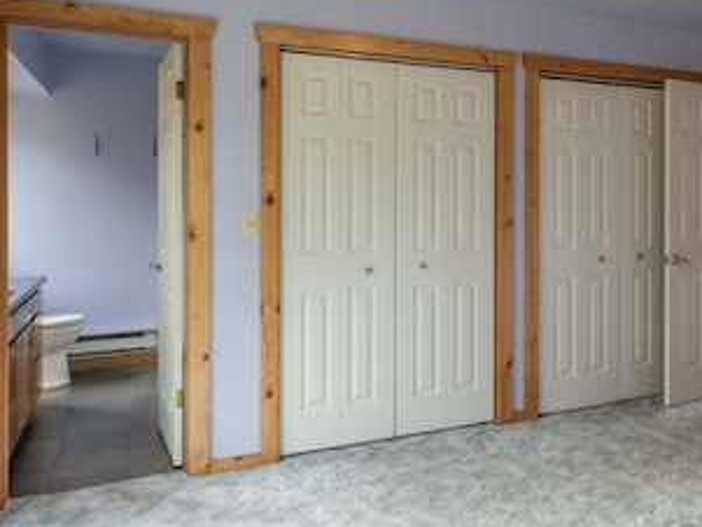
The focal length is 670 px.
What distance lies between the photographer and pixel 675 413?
12.0ft

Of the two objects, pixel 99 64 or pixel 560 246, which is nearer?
pixel 560 246

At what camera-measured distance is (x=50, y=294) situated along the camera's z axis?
5.60 meters

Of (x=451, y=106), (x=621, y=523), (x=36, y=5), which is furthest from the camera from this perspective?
(x=451, y=106)

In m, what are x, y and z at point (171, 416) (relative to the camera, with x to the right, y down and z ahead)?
(-0.82, 0.72, 3.54)

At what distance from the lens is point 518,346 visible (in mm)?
3705

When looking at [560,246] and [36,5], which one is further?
[560,246]

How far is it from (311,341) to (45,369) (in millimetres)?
2316

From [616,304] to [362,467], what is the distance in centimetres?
181

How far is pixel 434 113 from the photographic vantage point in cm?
346

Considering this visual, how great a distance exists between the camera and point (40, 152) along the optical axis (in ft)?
18.3

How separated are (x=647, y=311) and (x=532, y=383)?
3.07 ft

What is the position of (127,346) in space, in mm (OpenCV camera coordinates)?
(-1623, 599, 5597)

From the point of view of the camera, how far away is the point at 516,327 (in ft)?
12.1

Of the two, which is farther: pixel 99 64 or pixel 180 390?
pixel 99 64

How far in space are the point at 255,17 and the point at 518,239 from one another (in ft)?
5.82

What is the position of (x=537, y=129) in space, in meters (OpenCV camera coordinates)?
(1.06, -0.76, 3.60)

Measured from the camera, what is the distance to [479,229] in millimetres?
3587

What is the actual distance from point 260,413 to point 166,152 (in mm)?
1381

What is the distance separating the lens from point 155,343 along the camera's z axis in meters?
5.67

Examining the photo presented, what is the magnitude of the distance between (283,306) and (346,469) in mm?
812

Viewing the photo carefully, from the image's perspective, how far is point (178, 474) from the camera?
3.32 meters

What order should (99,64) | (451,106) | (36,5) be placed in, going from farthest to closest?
(99,64), (451,106), (36,5)
